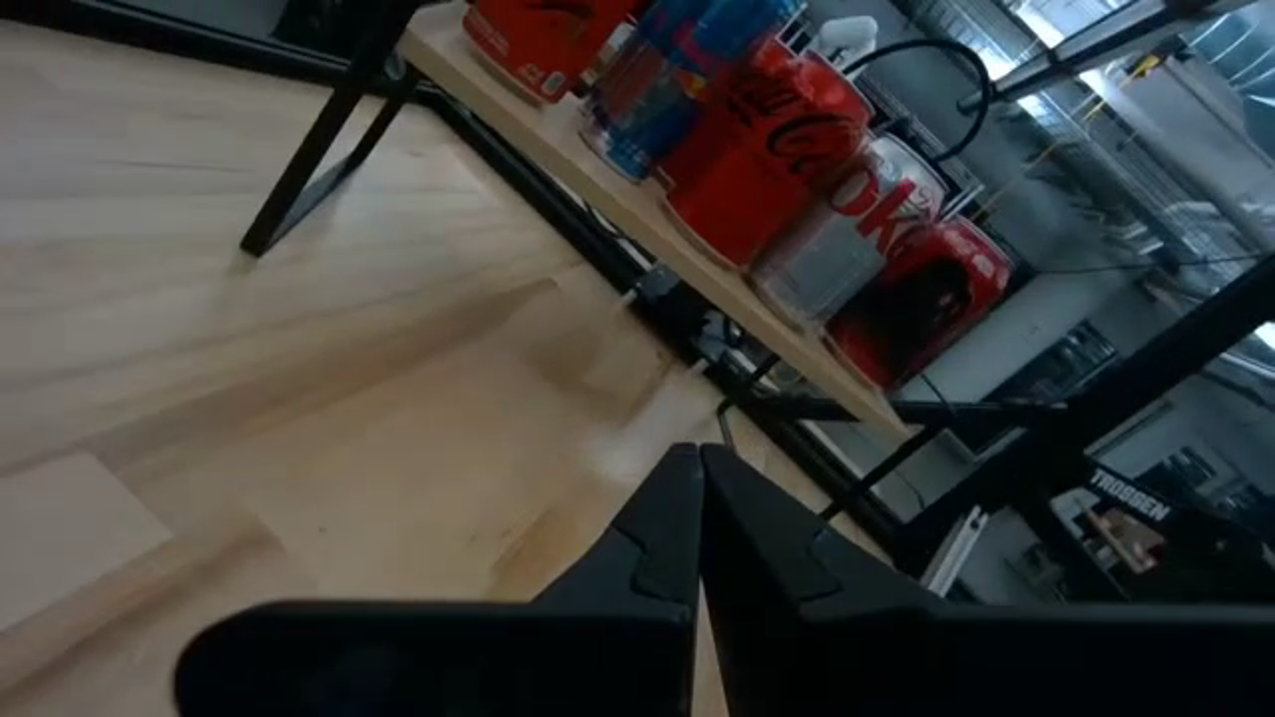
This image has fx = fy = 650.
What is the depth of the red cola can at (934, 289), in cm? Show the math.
Physical size ≈ 12.1 cm
Opposite edges: (859, 370), (985, 235)
Apparent size = √((985 − 859)² + (370 − 235)²) = 185 px
Depth = focal length × physical size ÷ apparent size = 650 × 12.1 ÷ 185 = 42.5 cm
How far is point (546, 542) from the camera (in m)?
0.343
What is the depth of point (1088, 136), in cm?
278.5
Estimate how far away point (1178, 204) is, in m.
2.684
